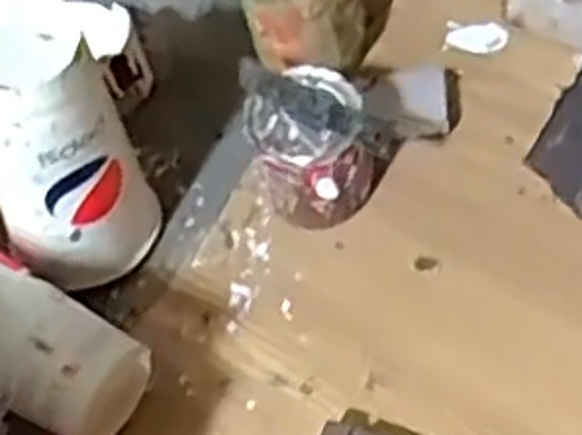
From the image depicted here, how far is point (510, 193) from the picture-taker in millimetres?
642

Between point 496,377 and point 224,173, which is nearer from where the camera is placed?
point 496,377

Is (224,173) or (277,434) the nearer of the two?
(277,434)

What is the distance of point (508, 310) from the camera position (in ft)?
1.97

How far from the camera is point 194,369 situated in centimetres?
60.7

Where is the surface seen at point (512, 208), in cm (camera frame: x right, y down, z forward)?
(13.0, -0.5, 63.7)

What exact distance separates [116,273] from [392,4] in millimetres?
261

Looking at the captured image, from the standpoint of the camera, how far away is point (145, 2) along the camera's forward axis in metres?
0.76

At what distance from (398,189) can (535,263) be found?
0.10 m

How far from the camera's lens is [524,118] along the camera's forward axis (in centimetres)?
66.2

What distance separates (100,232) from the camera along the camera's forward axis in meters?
0.60

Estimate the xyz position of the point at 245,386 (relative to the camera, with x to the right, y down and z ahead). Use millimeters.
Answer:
(-24, 92, 599)

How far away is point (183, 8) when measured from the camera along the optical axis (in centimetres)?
75.0

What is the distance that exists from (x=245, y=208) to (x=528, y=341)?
187mm

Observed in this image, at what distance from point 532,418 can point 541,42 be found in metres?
0.26

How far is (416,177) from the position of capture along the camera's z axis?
656 mm

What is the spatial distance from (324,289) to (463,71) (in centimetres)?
17.4

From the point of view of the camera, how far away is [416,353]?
0.59 metres

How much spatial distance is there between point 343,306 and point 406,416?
0.07 m

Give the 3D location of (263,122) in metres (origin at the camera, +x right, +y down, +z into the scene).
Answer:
(-0.015, -0.052, 0.600)
